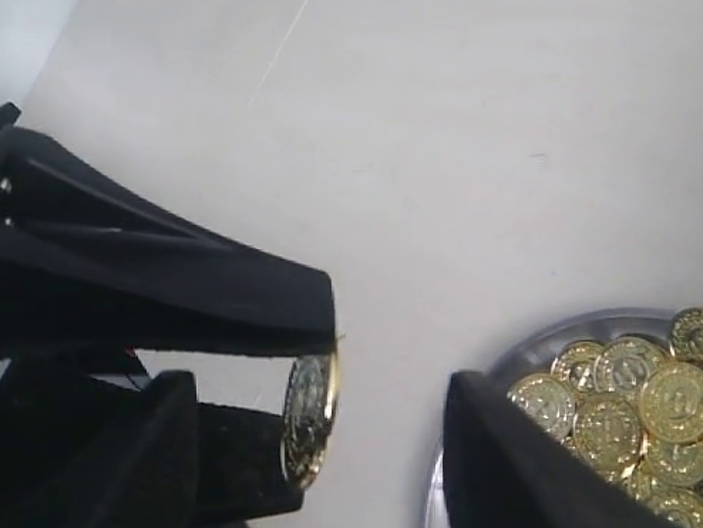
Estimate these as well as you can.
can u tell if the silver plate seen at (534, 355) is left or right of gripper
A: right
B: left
A
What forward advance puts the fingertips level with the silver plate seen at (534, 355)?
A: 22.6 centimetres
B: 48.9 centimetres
A
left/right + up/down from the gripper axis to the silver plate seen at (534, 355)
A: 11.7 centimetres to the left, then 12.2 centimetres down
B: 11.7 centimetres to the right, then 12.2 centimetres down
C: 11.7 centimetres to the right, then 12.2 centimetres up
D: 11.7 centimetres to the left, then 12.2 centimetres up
B
